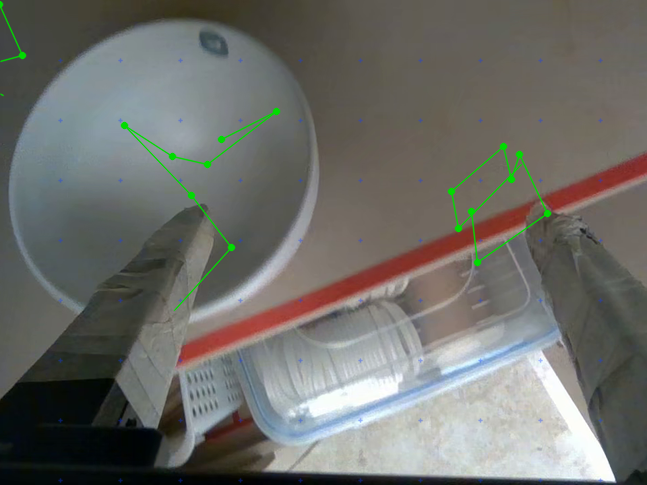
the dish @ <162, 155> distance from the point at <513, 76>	173 mm
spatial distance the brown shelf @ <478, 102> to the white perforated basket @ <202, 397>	407 mm
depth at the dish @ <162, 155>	201 mm
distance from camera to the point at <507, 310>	376 mm
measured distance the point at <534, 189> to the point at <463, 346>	209 mm
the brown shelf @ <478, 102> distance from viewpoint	210 mm
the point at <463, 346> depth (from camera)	371 mm
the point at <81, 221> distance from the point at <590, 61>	243 mm
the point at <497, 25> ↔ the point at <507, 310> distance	245 mm
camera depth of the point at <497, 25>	215 mm
